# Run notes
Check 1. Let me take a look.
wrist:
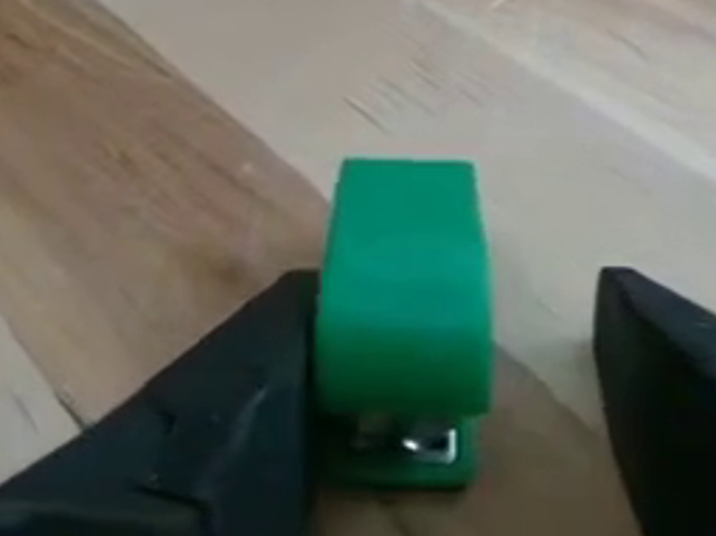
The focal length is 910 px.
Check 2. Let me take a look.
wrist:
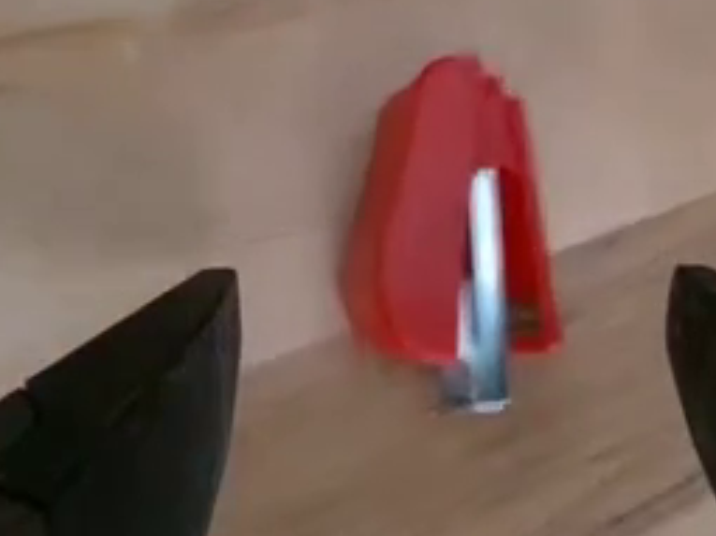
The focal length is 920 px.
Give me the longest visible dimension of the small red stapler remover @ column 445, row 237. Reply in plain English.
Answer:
At its longest, the small red stapler remover @ column 445, row 237 measures roughly 4.4 centimetres.
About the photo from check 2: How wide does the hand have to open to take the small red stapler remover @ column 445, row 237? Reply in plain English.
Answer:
The span of the small red stapler remover @ column 445, row 237 from edge to edge is 2.7 centimetres.
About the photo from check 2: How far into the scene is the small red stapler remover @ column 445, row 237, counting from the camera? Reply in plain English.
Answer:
The small red stapler remover @ column 445, row 237 sits 11.6 centimetres from the camera.
